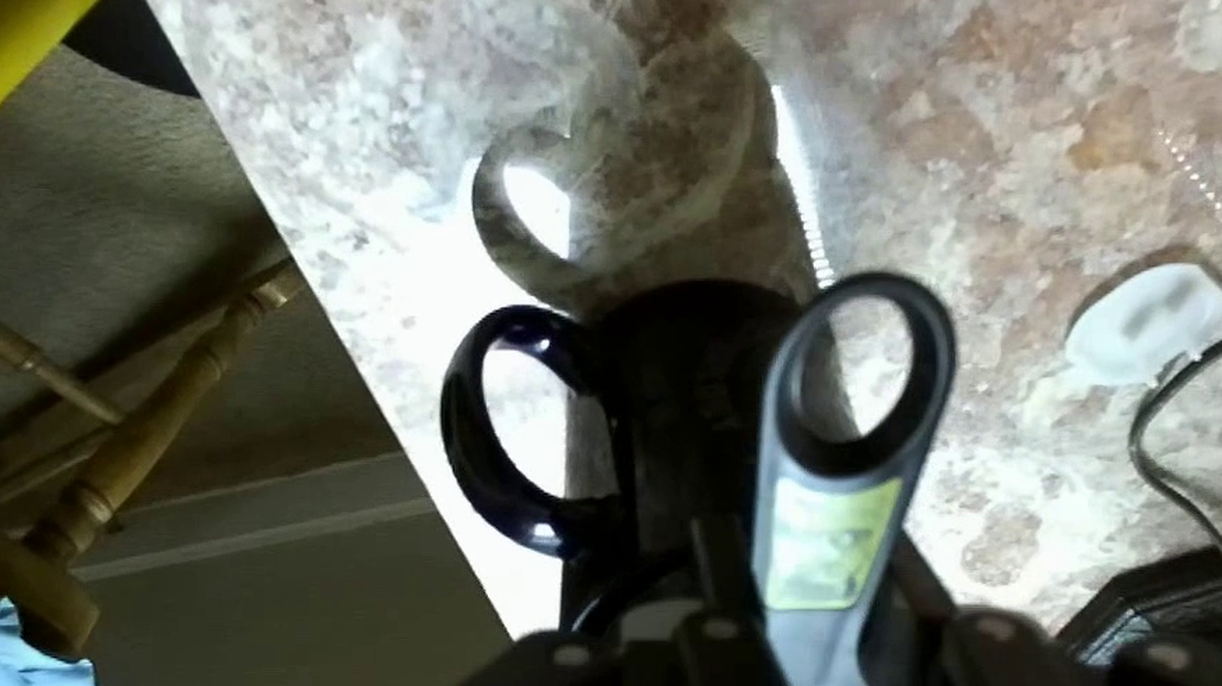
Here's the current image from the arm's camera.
The small yellow label at [827, 521] doesn't move. Which way, right or left, does the handle at [559, 526] need to travel in the image to reach it? right
Toward the handle at [559, 526]: does the small yellow label at [827, 521] go closer to the camera or farther from the camera? farther
